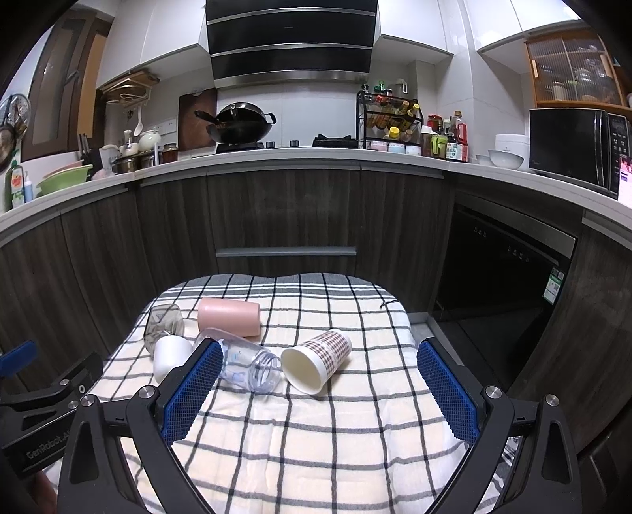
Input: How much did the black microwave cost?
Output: The photo can't tell me what the microwave cost.
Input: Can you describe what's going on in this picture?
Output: A two-jawed gripper is held over a table with a checked cloth, where a few cups and clear containers lie in a group, with a kitchen counter and dark wooden cabinets behind.
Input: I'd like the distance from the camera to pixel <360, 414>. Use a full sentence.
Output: The z-distance from the camera to pixel <360, 414> is 0.276 meters.
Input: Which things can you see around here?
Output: I can see several cups and a clear plastic container on a checked cloth, a wok, a range hood, a rack of bottles and jars, a microwave, bowls and dark cabinets.
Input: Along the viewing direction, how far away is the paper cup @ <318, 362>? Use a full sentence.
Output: From where the picture was taken, the paper cup @ <318, 362> is about 0.289 meters away.
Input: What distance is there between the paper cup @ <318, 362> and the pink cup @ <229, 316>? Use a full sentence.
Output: The 3D distance between the paper cup @ <318, 362> and the pink cup @ <229, 316> comes to 0.180 meters.
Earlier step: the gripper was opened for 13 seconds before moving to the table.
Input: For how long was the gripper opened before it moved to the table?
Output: It was opened for 13 seconds.
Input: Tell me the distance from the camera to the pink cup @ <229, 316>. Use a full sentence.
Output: The scene depth at the pink cup @ <229, 316> is 0.383 meters.
